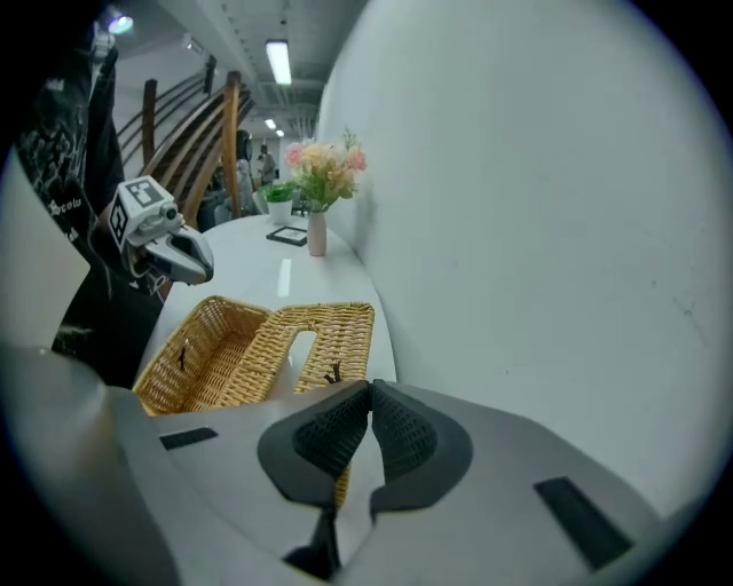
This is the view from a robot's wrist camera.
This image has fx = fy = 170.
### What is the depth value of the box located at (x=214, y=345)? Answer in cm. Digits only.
22

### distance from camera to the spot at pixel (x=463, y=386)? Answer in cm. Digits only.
19

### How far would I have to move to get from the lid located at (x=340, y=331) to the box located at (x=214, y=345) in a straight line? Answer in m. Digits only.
0.24

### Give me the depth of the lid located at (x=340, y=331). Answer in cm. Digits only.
17

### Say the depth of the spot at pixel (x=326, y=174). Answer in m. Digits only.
0.32

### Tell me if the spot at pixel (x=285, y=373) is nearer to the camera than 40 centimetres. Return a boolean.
true

